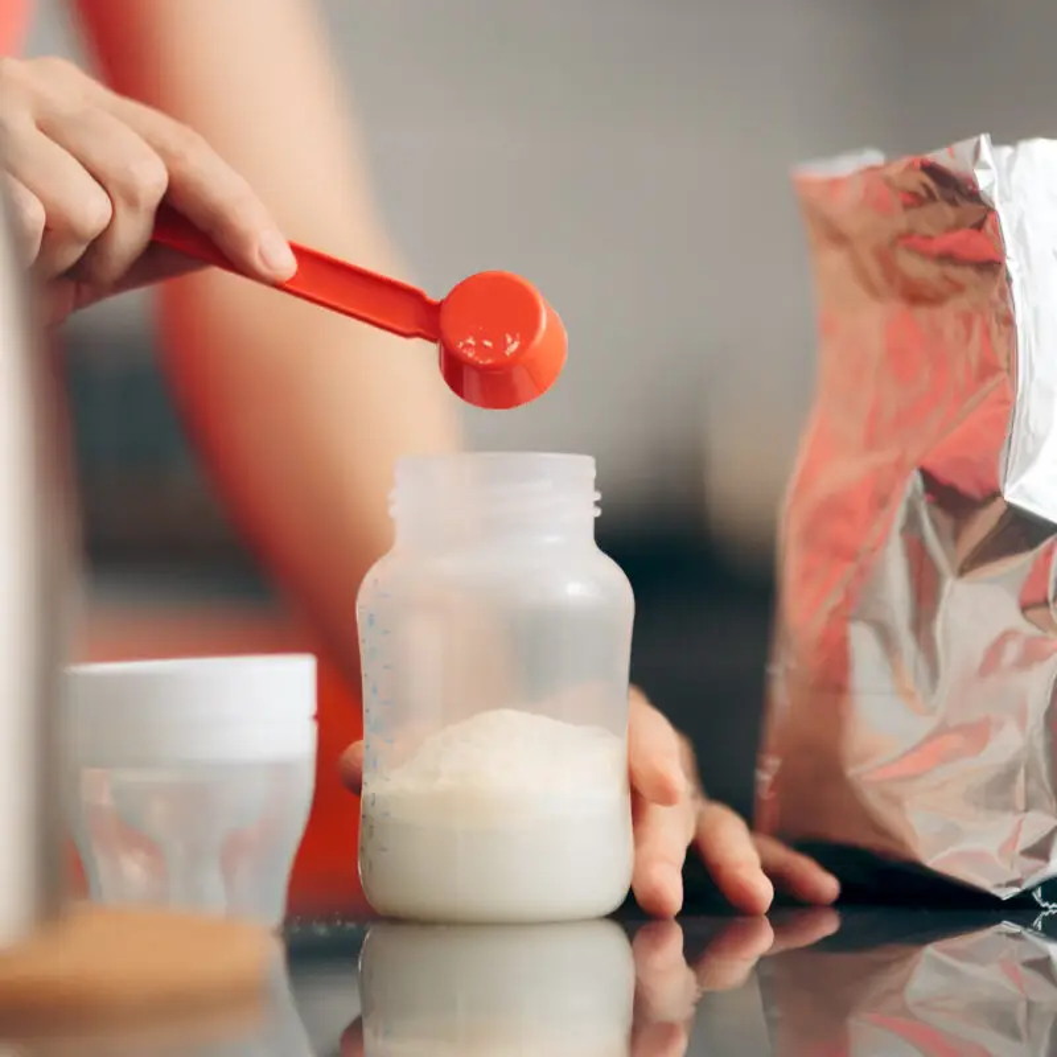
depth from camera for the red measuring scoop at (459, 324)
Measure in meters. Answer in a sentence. From the viewpoint of this photo, the red measuring scoop at (459, 324) is 0.546 meters away.
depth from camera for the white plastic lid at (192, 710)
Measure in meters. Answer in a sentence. From the viewpoint of this photo, the white plastic lid at (192, 710) is 0.532 meters away.
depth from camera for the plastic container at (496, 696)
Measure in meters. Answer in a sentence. From the viewpoint of this photo, the plastic container at (496, 696) is 0.576 meters away.
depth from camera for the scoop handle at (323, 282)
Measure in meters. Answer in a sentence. From the viewpoint of this photo, the scoop handle at (323, 282) is 0.570 meters away.
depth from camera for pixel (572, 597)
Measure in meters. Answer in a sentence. From the viewpoint of this photo, pixel (572, 597) is 0.563 meters away.
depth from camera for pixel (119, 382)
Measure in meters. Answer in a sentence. From the viewpoint of this photo, pixel (119, 382) is 0.669 meters away.
